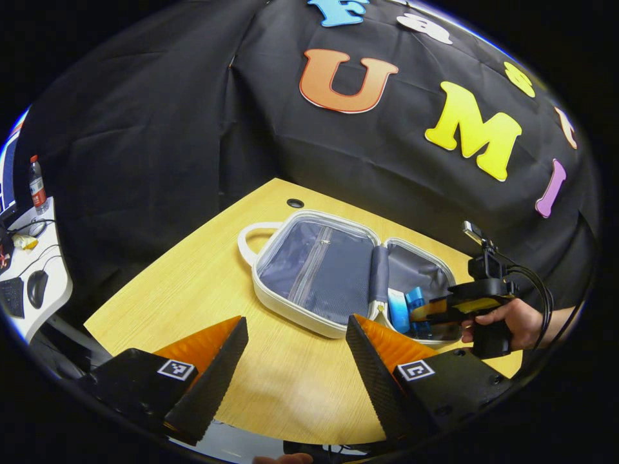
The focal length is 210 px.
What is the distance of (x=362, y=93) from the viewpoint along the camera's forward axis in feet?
1.526

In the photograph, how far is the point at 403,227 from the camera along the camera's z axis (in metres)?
0.674

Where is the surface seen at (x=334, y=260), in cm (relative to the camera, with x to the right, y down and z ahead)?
(4.7, 5.9, 36.7)

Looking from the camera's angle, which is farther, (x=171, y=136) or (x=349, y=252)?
(x=171, y=136)

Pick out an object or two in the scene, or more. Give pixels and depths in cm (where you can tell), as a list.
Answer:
- small white suitcase (278, 303): 25.7 cm
- suitcase handle (251, 235)
- blue products (402, 312): 32.9 cm
- table (200, 283): 29.0 cm
- white side desk (37, 283)

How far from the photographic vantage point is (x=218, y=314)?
25.8cm

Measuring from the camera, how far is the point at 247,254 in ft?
1.063

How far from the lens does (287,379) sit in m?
0.205

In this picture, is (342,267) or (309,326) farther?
(342,267)

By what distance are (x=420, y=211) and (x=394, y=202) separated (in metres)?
0.101

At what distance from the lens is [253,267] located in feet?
0.900

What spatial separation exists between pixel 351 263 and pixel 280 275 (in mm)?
140

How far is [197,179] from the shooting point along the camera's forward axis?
0.635 m

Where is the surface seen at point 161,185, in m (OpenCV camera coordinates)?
(-0.517, -0.189, 0.562)

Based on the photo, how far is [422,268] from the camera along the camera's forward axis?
45.7 centimetres

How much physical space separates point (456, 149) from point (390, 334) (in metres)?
0.653

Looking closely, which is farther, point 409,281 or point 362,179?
point 362,179

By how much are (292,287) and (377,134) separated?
21.27 inches
